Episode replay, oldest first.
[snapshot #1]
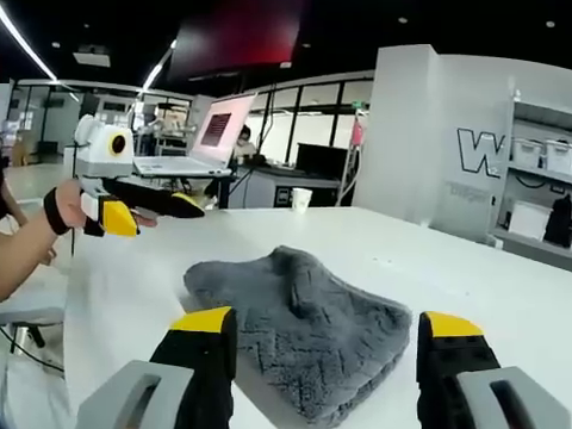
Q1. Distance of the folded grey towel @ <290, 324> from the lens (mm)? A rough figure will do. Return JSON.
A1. {"estimate_mm": 201}

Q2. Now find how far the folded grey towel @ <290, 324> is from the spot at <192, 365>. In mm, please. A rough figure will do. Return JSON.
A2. {"estimate_mm": 144}

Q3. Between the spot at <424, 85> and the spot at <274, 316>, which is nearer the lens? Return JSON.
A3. {"estimate": "spot at <274, 316>"}

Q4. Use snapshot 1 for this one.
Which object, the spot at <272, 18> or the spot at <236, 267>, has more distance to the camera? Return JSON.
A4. {"estimate": "spot at <272, 18>"}

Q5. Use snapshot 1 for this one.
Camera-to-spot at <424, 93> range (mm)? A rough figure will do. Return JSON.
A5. {"estimate_mm": 2141}

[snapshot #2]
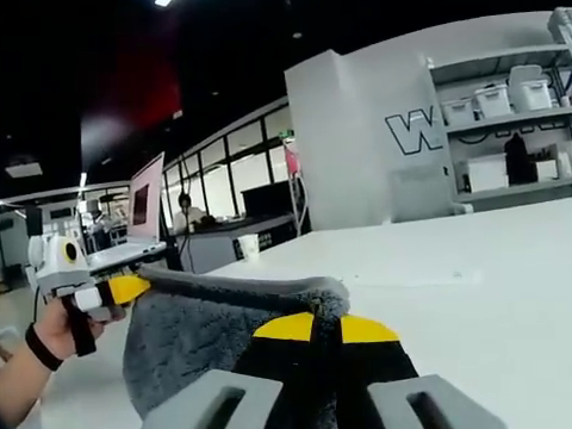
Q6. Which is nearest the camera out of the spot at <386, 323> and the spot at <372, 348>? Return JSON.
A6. {"estimate": "spot at <372, 348>"}

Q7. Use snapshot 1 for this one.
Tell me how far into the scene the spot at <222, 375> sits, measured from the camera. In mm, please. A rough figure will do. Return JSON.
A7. {"estimate_mm": 69}

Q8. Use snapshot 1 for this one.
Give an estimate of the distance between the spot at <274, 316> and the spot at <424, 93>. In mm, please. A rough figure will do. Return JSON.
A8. {"estimate_mm": 2772}

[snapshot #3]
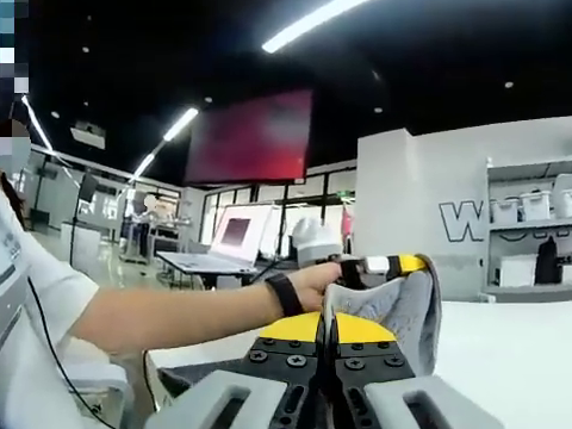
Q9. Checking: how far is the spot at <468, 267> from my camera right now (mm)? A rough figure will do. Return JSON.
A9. {"estimate_mm": 2129}

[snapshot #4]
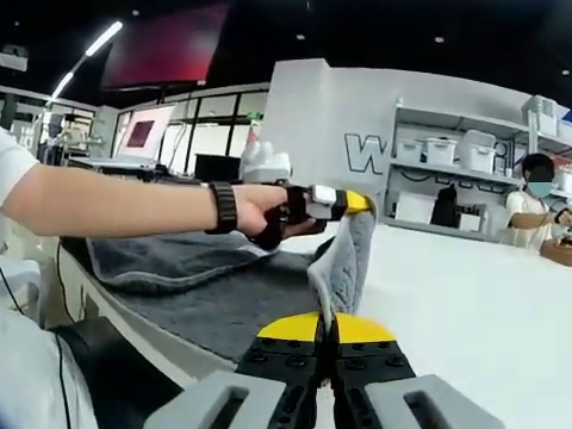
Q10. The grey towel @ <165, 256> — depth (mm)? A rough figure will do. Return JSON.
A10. {"estimate_mm": 325}

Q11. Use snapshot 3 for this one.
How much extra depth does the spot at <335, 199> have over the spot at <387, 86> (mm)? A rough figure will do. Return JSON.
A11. {"estimate_mm": 1789}

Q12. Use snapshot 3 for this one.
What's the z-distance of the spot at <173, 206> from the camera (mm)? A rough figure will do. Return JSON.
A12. {"estimate_mm": 5545}

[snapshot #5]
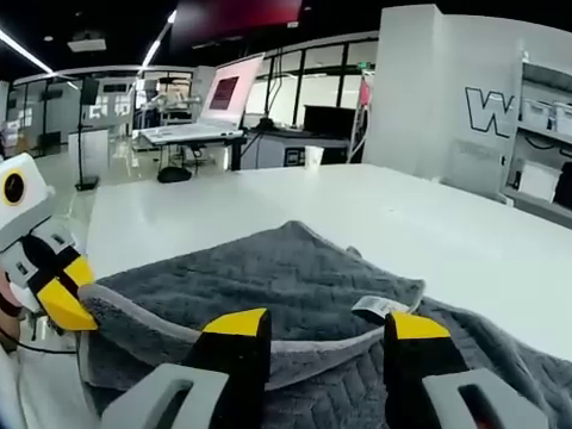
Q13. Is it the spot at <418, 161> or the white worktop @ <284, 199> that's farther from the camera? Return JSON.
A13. {"estimate": "spot at <418, 161>"}

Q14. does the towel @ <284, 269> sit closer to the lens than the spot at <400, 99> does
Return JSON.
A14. {"estimate": true}

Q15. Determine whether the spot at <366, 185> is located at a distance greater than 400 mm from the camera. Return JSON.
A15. {"estimate": true}

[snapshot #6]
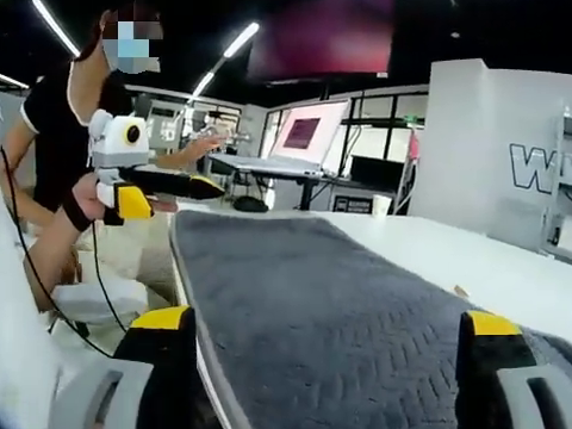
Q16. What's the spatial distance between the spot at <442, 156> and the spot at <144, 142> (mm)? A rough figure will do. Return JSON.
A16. {"estimate_mm": 2762}

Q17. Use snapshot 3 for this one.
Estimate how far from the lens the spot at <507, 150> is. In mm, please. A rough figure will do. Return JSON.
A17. {"estimate_mm": 1979}

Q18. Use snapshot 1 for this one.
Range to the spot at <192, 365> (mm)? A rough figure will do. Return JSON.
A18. {"estimate_mm": 68}

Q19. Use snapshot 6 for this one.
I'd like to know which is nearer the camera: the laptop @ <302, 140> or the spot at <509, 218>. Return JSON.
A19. {"estimate": "laptop @ <302, 140>"}

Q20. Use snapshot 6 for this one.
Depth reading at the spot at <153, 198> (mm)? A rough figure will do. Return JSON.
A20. {"estimate_mm": 296}

